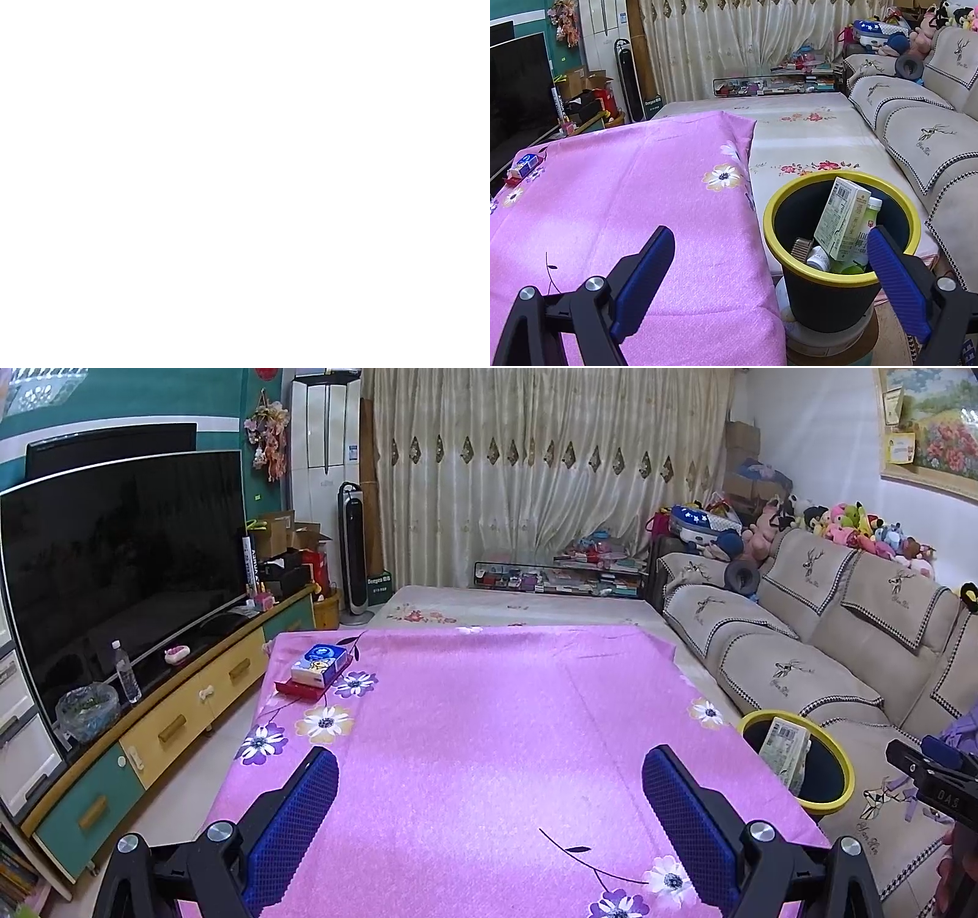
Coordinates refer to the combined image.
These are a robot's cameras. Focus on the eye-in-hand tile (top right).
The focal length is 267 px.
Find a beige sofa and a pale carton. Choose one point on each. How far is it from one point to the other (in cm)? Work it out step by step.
Beige sofa: at (967, 153), depth ≈ 83.0 cm
Pale carton: at (842, 218), depth ≈ 40.2 cm
Difference in the image plane ≈ 66.7 cm
Depth difference = 83.0 - 40.2 = 42.8 cm
Total distance = √(difference in the image plane² + depth difference²) = √(66.7² + 42.8²) = 79.3 cm
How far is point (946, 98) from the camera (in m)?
1.524
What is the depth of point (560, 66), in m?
1.886
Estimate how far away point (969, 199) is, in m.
0.686
